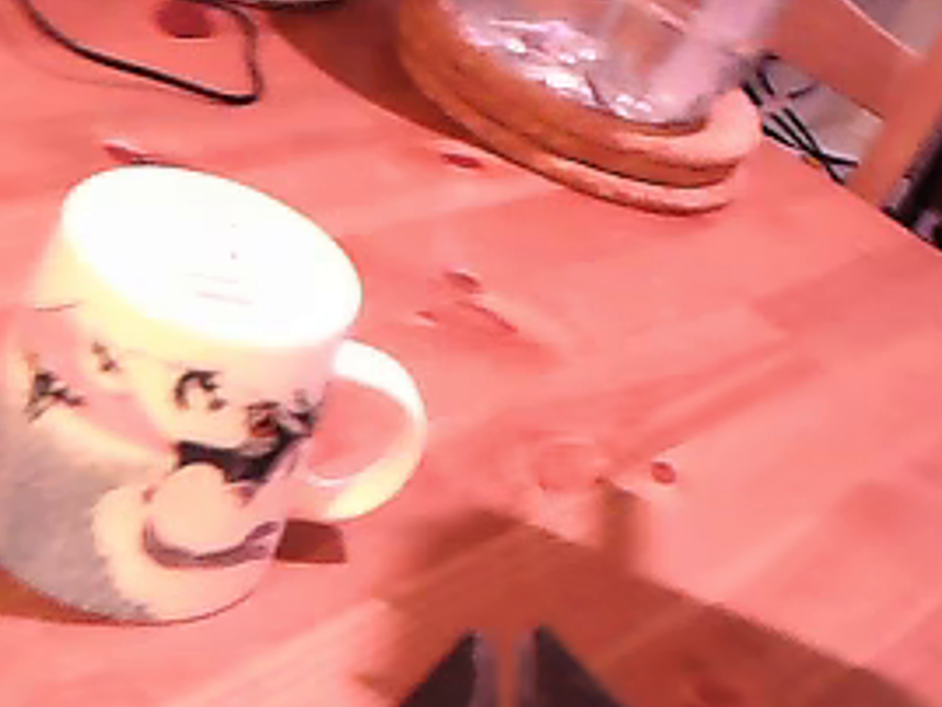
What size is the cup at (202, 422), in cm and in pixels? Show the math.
Actual span ≈ 10.8 cm
Edges: (123, 617), (289, 212)
Span in pixels = √((289 − 123)² + (617 − 212)²) = 438 px
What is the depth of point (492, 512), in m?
0.476
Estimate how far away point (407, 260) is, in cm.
58.7
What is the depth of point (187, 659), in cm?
37.6
